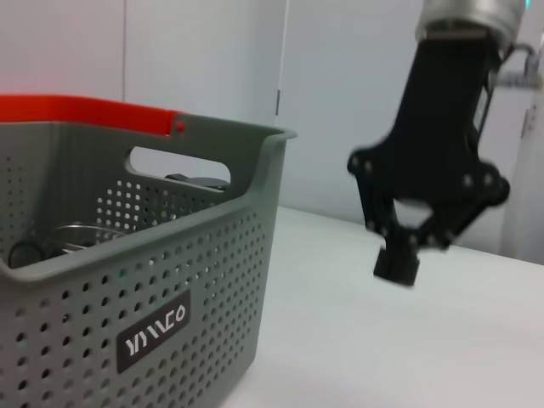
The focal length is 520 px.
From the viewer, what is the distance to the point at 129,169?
1.589 ft

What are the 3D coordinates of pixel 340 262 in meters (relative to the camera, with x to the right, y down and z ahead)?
(0.097, 0.072, 0.677)

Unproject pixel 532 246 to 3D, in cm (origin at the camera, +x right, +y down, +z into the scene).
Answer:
(40.9, 6.0, 80.5)

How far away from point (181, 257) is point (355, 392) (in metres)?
0.21

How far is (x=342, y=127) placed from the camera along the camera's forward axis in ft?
2.87

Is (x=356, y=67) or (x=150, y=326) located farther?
(x=356, y=67)

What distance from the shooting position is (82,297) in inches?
8.48

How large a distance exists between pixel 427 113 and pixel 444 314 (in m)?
0.31

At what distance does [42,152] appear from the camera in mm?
476

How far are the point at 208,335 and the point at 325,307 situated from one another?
24.4 cm

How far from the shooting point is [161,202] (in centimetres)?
47.6

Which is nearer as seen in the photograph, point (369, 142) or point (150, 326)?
point (150, 326)

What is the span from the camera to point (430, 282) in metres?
0.64

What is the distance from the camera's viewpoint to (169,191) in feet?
1.55

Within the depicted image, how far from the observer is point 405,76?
820mm

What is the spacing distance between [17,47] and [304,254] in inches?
16.24

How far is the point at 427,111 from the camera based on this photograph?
0.31 m

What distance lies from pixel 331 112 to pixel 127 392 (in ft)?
2.27

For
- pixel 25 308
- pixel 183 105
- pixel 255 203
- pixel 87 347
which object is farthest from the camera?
pixel 183 105

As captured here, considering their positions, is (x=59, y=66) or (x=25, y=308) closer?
(x=25, y=308)

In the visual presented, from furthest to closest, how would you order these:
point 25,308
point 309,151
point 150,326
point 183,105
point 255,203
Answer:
point 309,151, point 183,105, point 255,203, point 150,326, point 25,308

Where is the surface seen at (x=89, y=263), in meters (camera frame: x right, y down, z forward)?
(-0.070, 0.022, 0.206)

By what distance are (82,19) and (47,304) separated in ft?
1.27
